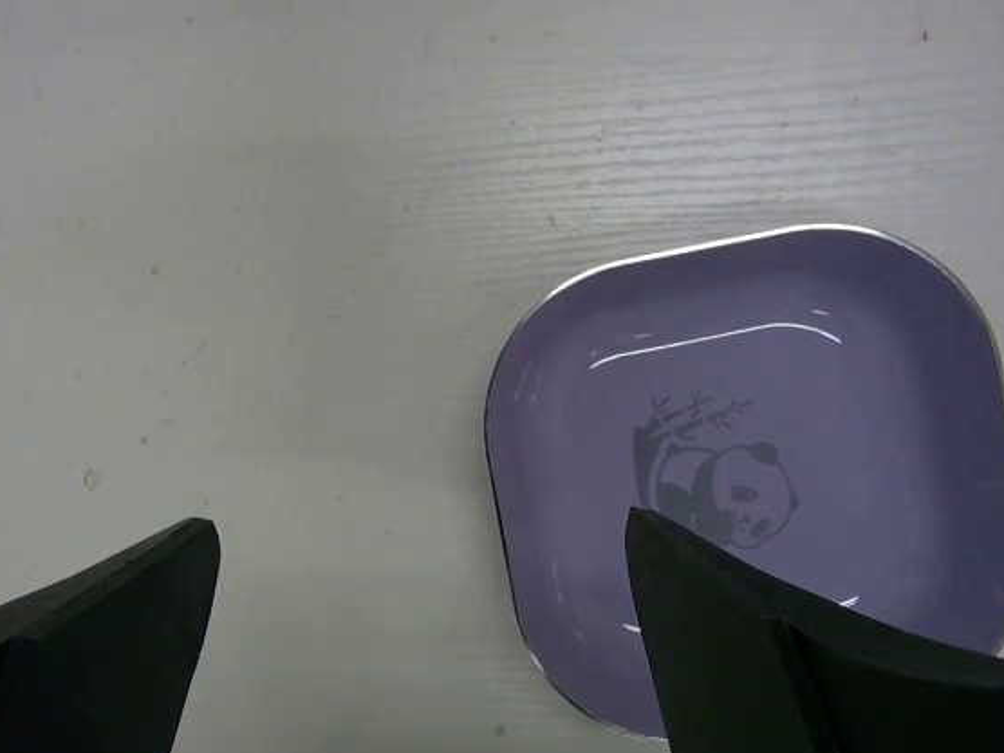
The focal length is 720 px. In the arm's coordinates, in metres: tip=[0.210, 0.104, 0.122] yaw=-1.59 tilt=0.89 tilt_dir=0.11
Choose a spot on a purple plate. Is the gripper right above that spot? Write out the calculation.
Purple plate: pixel (790, 389)
Where the gripper would land: (476, 494)
Gap right in the picture ≈ 0.101 m
Gap up in the picture ≈ 0.035 m
Picture right, in the arm's axes = (cos(yaw), sin(yaw)) = (cos(-1.59), sin(-1.59)) = (-0.019, -1.000)
Picture up, in the arm's axes = (-sin(yaw), cos(yaw)) = (1.000, -0.019)
Move = gap right · picture right + gap up · picture up = 0.101 · (-0.019, -1.000) + 0.035 · (1.000, -0.019) = (0.033, -0.102) m
New position = tip + move = (0.210, 0.104) + (0.033, -0.102) = (0.243, 0.002) m
Distance to move = √(0.033² + (-0.102)²) = 0.107 m
Lined up (within 0.02 m)? 0.107 ≥ 0.02, so no
